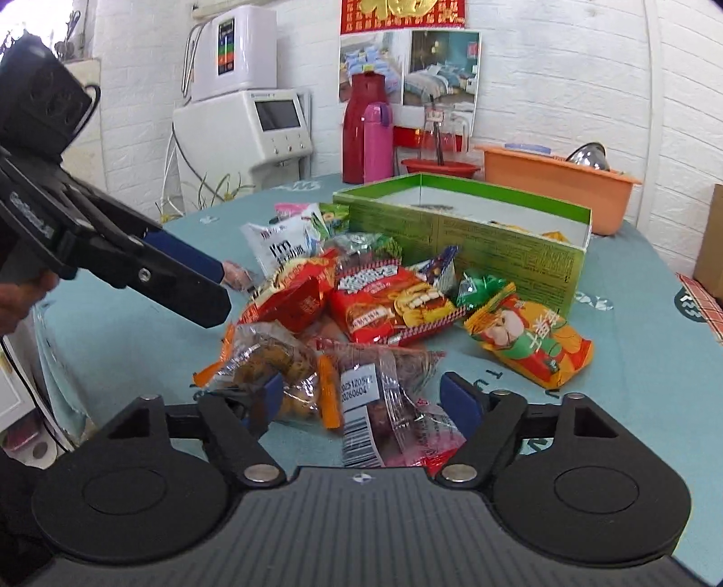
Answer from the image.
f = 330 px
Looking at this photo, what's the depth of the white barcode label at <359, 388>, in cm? approx. 15.6 cm
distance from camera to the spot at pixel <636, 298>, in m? approx. 0.292 m
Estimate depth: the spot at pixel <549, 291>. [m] approx. 0.256 m
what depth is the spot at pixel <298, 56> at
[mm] approx. 849 mm
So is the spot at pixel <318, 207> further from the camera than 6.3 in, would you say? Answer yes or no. yes
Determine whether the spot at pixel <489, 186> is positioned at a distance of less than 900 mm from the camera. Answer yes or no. yes
